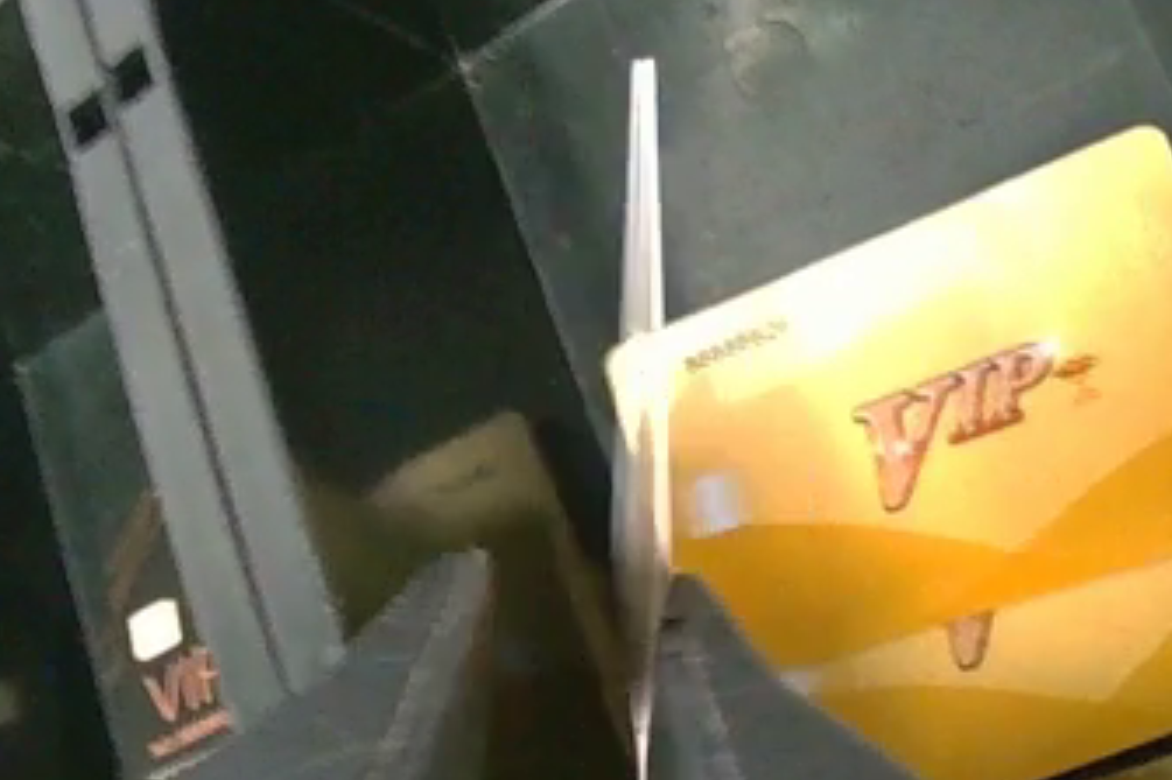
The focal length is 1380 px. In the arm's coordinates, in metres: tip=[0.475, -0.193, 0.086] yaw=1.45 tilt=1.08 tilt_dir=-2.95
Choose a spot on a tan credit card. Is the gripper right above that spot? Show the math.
Tan credit card: at (998, 407)
Going straight down, the gripper lands at: (755, 592)
Gap right in the image ~ 0.035 m
Gap up in the image ~ 0.024 m
Image right, in the arm's axes = (cos(yaw), sin(yaw)) = (cos(1.45), sin(1.45)) = (0.121, 0.993)
Image up, in the arm's axes = (-sin(yaw), cos(yaw)) = (-0.993, 0.121)
Move = gap right * image right + gap up * image up = 0.035 * (0.121, 0.993) + 0.024 * (-0.993, 0.121) = (-0.020, 0.038) m
Target = tip + move = (0.475, -0.193) + (-0.020, 0.038) = (0.455, -0.155) m
Distance to move = sqrt((-0.020)**2 + 0.038**2) = 0.043 m
Lined up (within 0.02 m)? 0.043 >= 0.02, so no
